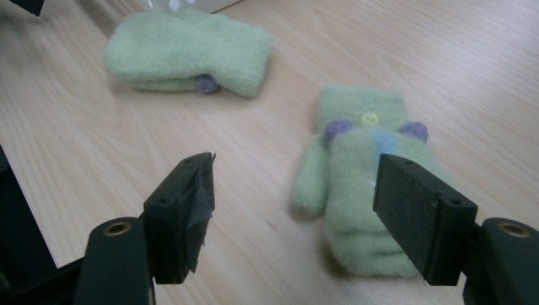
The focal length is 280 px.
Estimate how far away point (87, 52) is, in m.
0.22
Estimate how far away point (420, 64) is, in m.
0.22
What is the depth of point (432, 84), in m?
0.20
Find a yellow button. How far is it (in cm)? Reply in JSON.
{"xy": [369, 117], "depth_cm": 16.5}
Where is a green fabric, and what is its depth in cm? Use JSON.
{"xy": [167, 47], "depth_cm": 18.8}
